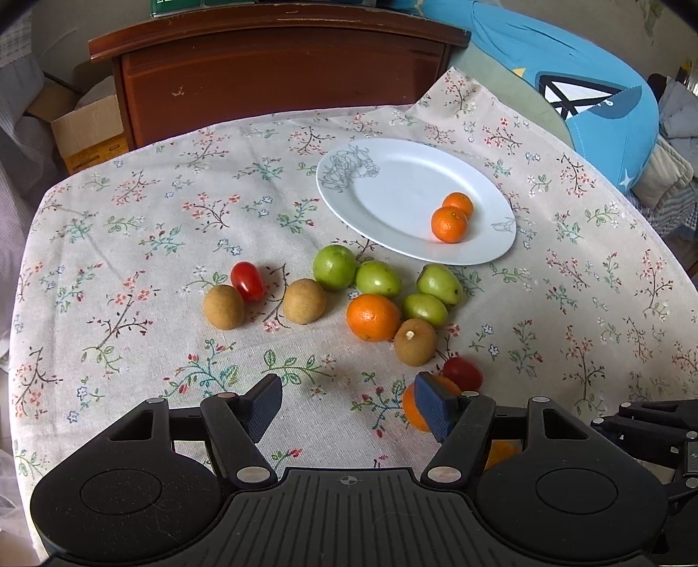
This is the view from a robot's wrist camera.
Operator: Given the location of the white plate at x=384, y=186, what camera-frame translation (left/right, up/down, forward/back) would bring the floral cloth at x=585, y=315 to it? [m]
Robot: left 0.191m, up 0.130m, forward 0.059m
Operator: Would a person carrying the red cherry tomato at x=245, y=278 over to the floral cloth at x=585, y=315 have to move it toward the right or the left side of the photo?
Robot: right
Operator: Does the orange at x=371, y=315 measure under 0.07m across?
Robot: yes
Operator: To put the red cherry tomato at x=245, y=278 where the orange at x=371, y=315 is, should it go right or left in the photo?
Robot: right
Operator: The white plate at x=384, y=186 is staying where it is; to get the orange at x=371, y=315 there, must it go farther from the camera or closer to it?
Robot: farther
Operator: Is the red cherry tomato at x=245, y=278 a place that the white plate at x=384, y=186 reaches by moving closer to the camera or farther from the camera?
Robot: closer
